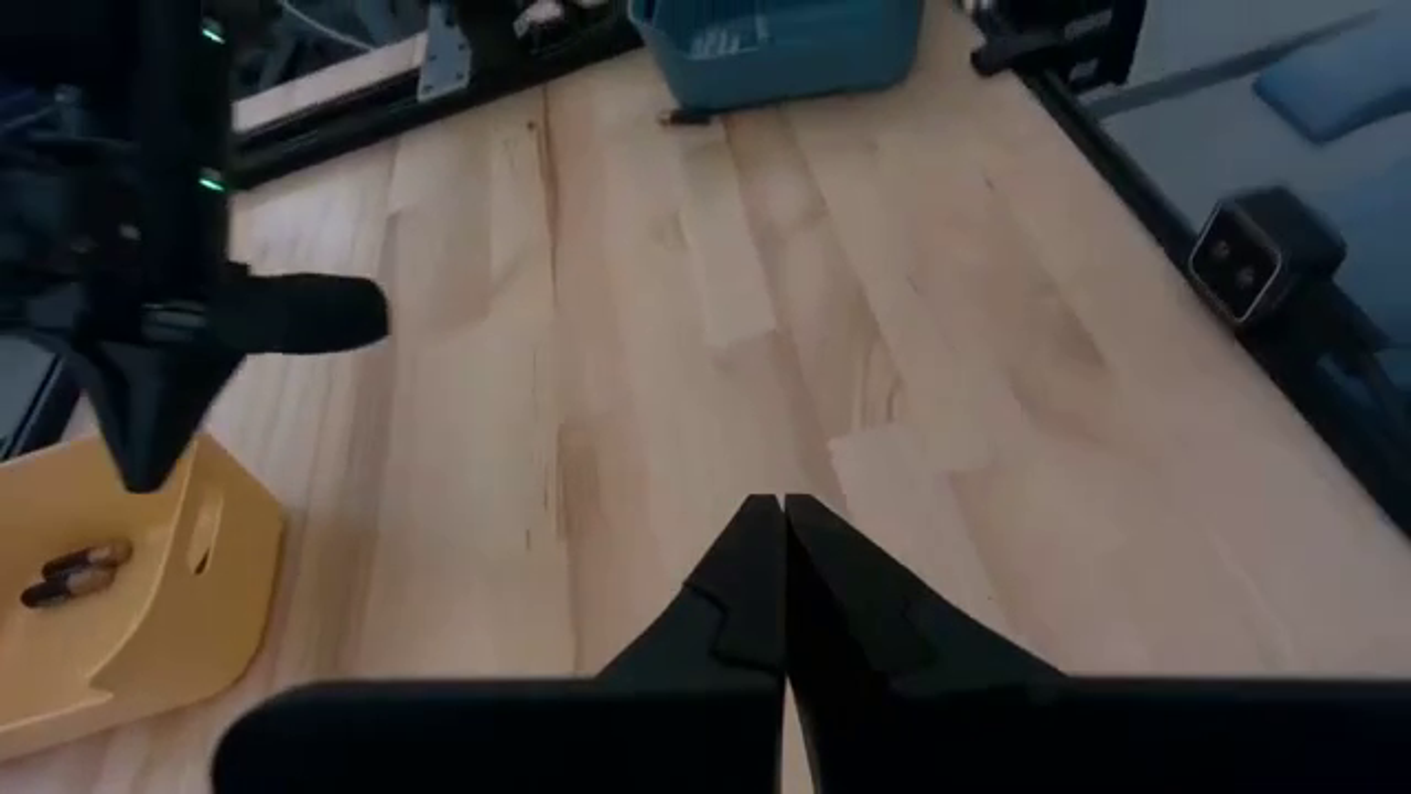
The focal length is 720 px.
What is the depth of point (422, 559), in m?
0.375
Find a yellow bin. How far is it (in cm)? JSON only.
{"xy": [120, 653], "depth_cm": 29.6}
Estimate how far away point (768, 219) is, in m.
0.455
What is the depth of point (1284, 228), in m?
0.293
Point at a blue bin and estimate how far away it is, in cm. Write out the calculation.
Location: (746, 54)
Edges: (653, 55), (916, 55)
Apparent size = 916 - 653 = 263 px
Actual size ≈ 18.0 cm
Depth = focal length * actual size / apparent size = 720 * 18.0 / 263 = 49.3 cm
